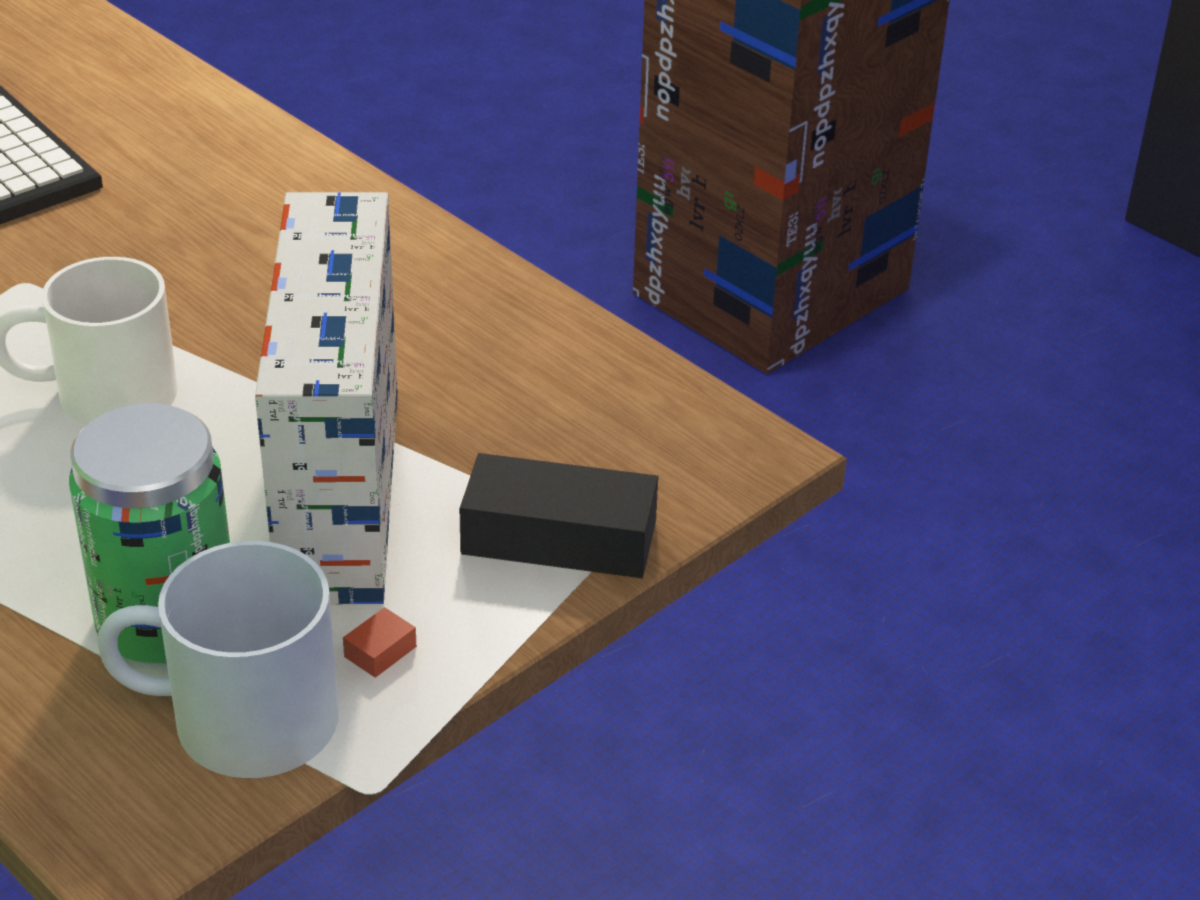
more remote of the point at <909, 879> and the block @ <558, 515> - The point at <909, 879>.
the mug @ <105, 350> camera range - 4.2 feet.
the box @ <331, 389> depth from viewpoint - 3.6 feet.
shallower of the point at <119, 627> and the point at <367, 816> - The point at <119, 627>.
closest between the point at <460, 454> and the point at <317, 577> - The point at <317, 577>.
estimated depth of the point at <479, 471> - 4.1 feet.
